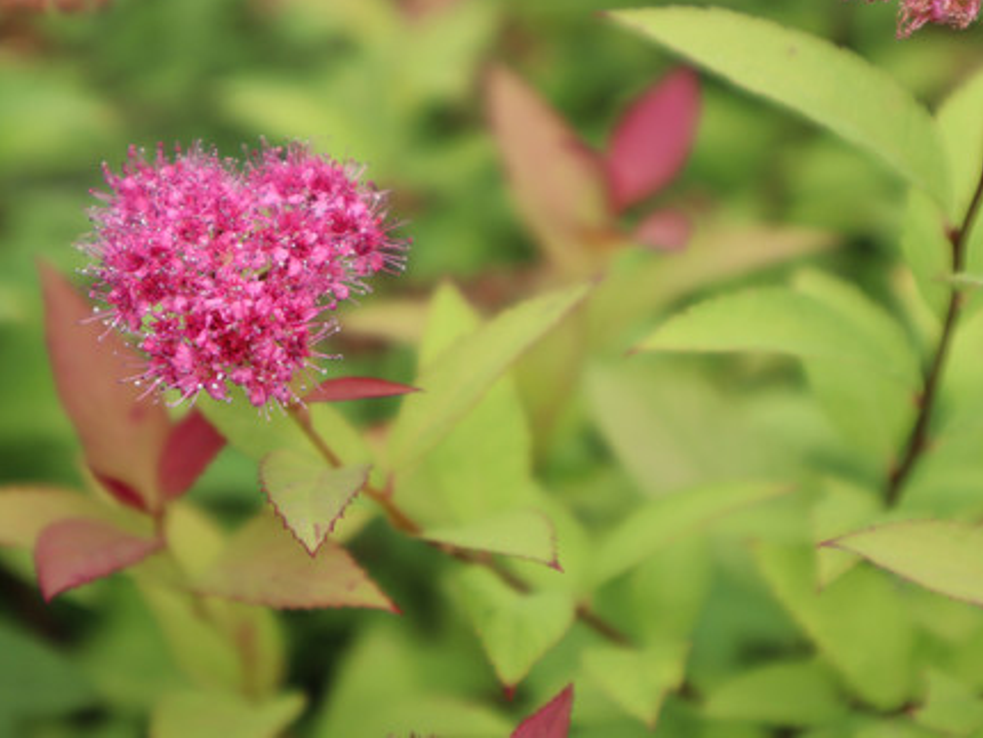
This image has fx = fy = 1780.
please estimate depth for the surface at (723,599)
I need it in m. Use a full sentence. The estimated depth of the surface at (723,599) from the camera is 0.313 m.
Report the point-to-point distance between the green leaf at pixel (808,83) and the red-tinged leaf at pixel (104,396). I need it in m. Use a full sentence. The red-tinged leaf at pixel (104,396) lies at a distance from the green leaf at pixel (808,83) of about 0.108 m.
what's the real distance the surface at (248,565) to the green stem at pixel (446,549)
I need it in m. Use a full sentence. Measured in 3D, the distance from the surface at (248,565) to the green stem at pixel (446,549) is 0.028 m.
